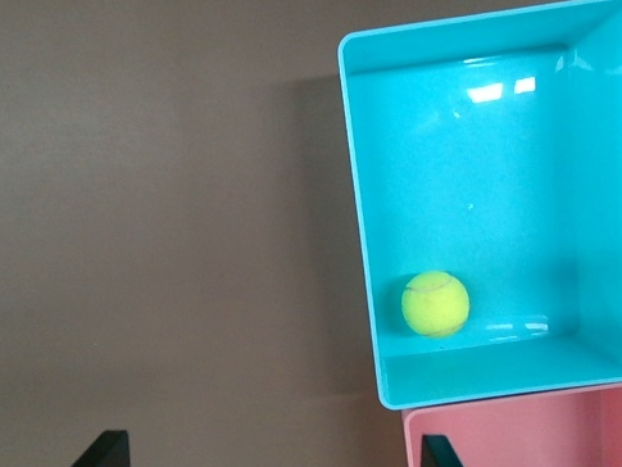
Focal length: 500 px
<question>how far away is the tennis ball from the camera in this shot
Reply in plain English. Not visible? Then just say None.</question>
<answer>The depth is 472 millimetres.</answer>
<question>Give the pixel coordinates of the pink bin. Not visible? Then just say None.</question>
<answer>[617, 449]</answer>
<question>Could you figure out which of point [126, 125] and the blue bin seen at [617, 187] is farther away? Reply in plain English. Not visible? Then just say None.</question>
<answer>point [126, 125]</answer>
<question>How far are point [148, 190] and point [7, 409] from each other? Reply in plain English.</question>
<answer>My estimate is 301 millimetres.</answer>
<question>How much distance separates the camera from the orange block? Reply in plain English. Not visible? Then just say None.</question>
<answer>None</answer>
